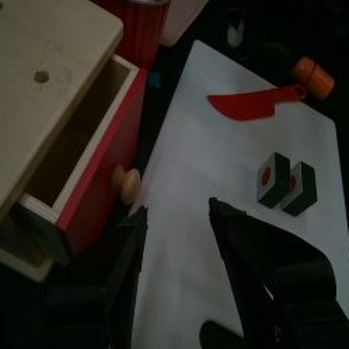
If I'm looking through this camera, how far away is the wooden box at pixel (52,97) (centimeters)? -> Along the camera's viewing axis, the wooden box at pixel (52,97) is 12.1 centimeters out.
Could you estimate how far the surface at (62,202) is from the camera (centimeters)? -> Seen from the camera, the surface at (62,202) lies at a depth of 10.9 centimeters.
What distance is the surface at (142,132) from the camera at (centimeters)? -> The surface at (142,132) lies at roughly 26.1 centimeters from the camera.
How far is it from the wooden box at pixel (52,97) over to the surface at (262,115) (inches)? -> The estimated distance from the surface at (262,115) to the wooden box at pixel (52,97) is 11.4 inches.
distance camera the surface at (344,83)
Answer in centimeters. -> The surface at (344,83) has a depth from the camera of 44.4 centimeters.
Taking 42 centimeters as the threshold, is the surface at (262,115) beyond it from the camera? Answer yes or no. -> no
